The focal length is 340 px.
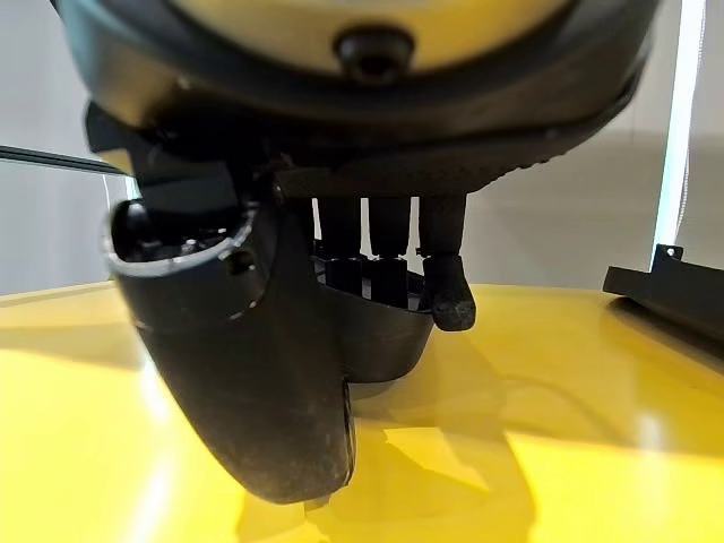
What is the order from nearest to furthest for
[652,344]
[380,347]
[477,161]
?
[477,161], [380,347], [652,344]

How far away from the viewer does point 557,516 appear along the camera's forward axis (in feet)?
0.292

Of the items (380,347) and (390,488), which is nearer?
(390,488)

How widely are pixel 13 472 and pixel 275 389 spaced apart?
0.119m

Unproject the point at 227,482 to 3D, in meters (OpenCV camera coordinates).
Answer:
(-0.041, 0.061, 0.105)

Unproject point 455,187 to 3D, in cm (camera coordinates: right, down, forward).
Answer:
(2.4, -2.4, 8.6)

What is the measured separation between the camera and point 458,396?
150 millimetres

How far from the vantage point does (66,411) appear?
0.473 feet

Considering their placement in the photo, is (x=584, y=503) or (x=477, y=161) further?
(x=584, y=503)

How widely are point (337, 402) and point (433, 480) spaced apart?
57 millimetres

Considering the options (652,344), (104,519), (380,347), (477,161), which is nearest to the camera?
(477,161)

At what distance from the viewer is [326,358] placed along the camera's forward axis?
0.064 meters

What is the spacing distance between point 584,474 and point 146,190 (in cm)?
13.3

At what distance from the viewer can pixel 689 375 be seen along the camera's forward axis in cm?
16.3

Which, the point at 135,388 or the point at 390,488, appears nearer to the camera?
the point at 390,488

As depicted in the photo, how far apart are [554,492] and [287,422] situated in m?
0.084

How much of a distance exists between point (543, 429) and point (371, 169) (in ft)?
0.383

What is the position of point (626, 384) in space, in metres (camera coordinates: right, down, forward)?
(0.122, 0.046, 0.157)

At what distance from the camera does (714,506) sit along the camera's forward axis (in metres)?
0.087

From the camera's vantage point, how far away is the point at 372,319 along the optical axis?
13.2cm

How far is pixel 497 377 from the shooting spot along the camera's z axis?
0.550ft

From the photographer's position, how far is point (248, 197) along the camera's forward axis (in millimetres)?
50

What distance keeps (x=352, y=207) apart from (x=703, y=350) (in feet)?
0.707
